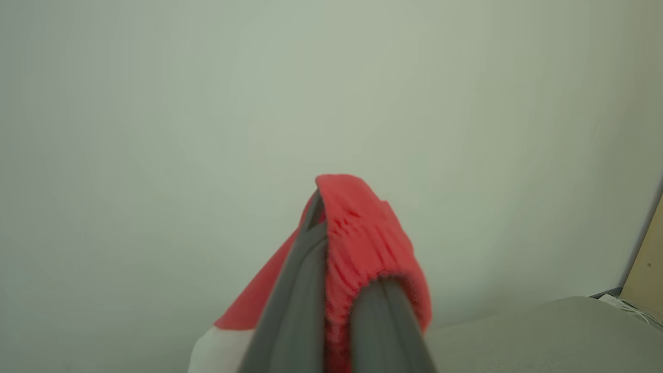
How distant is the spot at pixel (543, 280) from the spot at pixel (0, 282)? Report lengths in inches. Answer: 49.1in
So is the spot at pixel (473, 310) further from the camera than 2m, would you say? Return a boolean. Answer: false
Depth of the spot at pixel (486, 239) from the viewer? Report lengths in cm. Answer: 72.5cm
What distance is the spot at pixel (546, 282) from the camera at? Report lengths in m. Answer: 0.825m
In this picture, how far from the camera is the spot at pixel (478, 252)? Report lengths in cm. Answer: 73.3cm
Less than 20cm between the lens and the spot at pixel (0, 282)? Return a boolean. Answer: false
